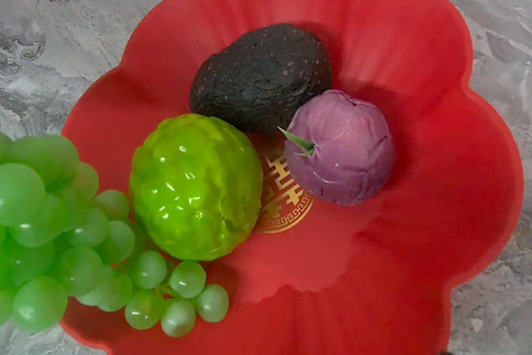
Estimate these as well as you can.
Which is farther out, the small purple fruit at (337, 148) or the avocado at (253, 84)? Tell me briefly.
Farther: the avocado

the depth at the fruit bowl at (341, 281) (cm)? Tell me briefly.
The camera is 22.2 cm from the fruit bowl at (341, 281).

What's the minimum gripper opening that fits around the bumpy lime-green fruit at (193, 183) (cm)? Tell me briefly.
Somewhere near 6.8 cm.

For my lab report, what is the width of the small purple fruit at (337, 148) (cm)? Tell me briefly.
Roughly 5.5 cm.

